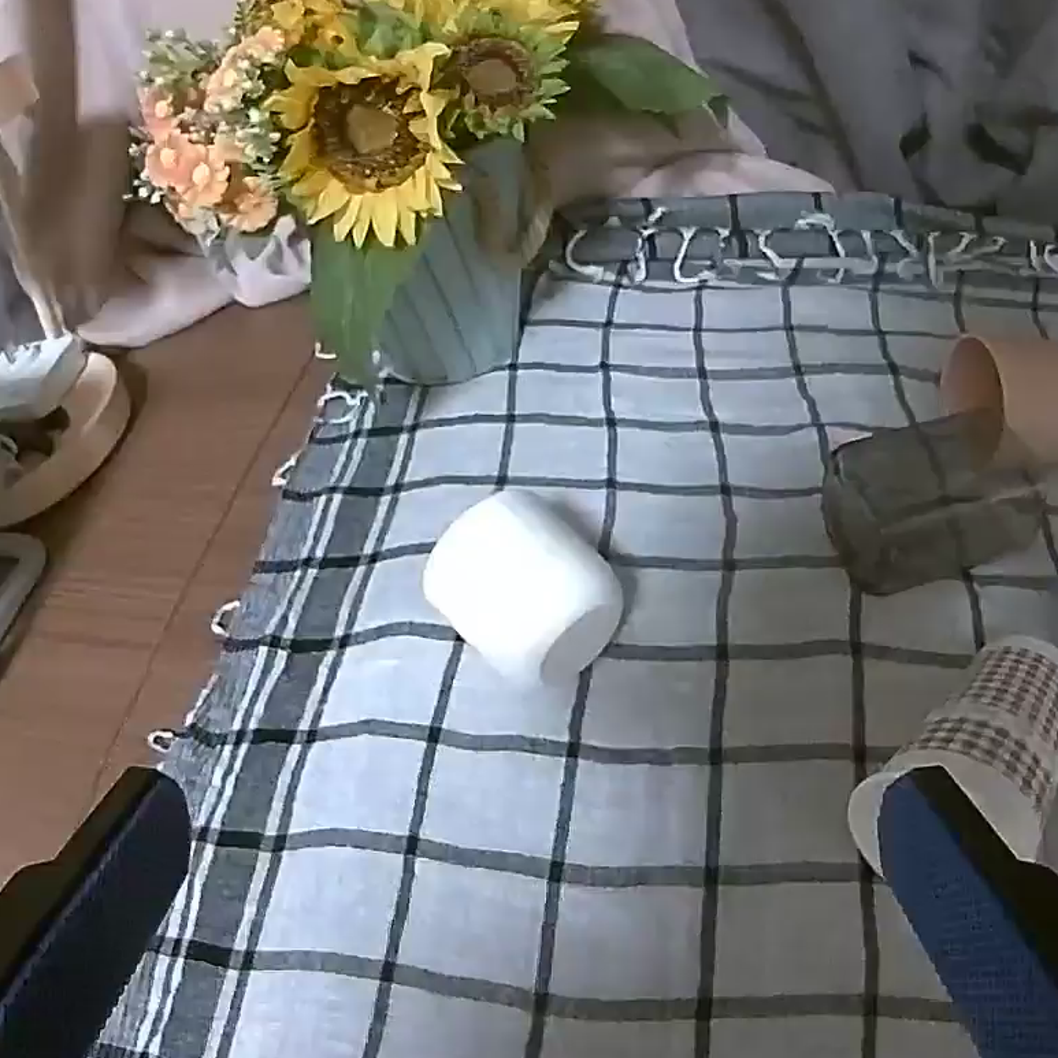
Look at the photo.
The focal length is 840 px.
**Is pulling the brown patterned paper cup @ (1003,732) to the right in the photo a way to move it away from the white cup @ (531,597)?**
Yes.

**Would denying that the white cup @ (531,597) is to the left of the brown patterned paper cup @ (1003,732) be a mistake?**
Yes.

